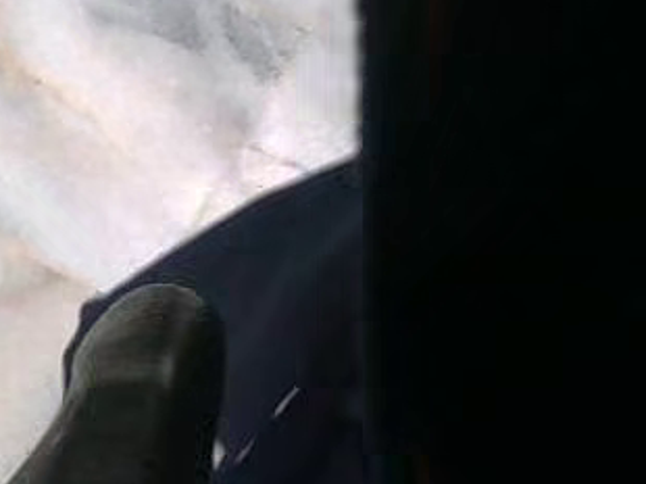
what is distance of the spot at pixel 257,7 to the camera
1) 119.2 cm 2) 171.5 cm 3) 82.8 cm 4) 57.5 cm
3)
How far from the camera would you say the spot at pixel 59,30 is?
1) 75.4 cm 2) 49.8 cm 3) 32.9 cm
1)
Depth of the spot at pixel 232,55 from the viewer?
1) 80.1 cm 2) 118.2 cm
1)
How far does the camera sit from the spot at pixel 142,199?
1) 73.0 cm 2) 103.1 cm 3) 145.7 cm
1)
Work out how far the spot at pixel 17,334 is from the camera's viewpoint.
1) 96.0 cm 2) 47.2 cm 3) 67.3 cm 4) 33.1 cm
3)
Along the viewing direction, how far away is the spot at pixel 82,3?
1) 24.1 cm 2) 43.1 cm 3) 77.1 cm 4) 13.4 cm
3)
Estimate depth: the spot at pixel 40,61.
1) 37.7 cm 2) 73.9 cm
2)
